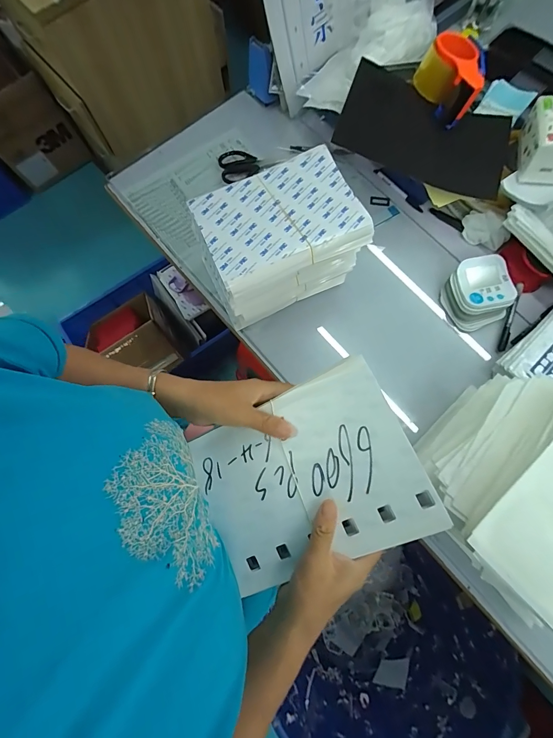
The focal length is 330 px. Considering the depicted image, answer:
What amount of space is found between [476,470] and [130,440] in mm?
429

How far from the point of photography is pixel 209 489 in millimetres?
365

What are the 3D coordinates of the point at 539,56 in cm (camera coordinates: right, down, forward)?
(56.2, -66.8, 70.6)

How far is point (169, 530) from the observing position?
0.259m

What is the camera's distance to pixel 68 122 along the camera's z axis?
4.134ft

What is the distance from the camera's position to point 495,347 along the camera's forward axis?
60.7 cm

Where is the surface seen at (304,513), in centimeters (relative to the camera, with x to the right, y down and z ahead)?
(2.8, 14.5, 33.0)

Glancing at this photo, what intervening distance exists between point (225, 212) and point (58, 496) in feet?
1.341

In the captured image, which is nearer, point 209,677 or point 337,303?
point 209,677

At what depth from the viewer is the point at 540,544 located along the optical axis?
0.377 m

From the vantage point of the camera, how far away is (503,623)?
1.678 ft

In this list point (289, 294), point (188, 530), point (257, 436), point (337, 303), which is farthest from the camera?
point (337, 303)

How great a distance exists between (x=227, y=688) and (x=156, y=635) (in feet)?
0.255

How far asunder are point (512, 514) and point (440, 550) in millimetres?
213

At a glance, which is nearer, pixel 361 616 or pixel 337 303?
pixel 337 303

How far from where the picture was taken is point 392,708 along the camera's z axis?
788 mm

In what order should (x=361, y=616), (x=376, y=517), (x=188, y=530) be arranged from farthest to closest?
(x=361, y=616) > (x=376, y=517) > (x=188, y=530)

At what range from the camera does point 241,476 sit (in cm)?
35.6

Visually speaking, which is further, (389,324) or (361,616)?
(361,616)

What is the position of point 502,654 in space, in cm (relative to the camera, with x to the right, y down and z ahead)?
(47.5, 59.9, 69.3)

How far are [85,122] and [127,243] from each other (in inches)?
22.59

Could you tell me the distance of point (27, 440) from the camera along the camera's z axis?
0.679 feet

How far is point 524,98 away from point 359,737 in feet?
4.406
